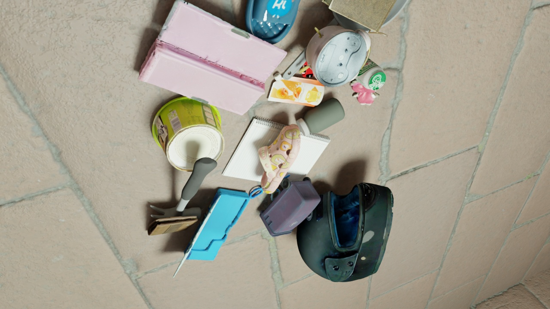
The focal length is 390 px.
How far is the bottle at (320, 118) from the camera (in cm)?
94.7
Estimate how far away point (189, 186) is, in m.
0.85
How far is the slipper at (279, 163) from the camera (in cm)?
94.0
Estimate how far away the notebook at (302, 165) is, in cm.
100.7
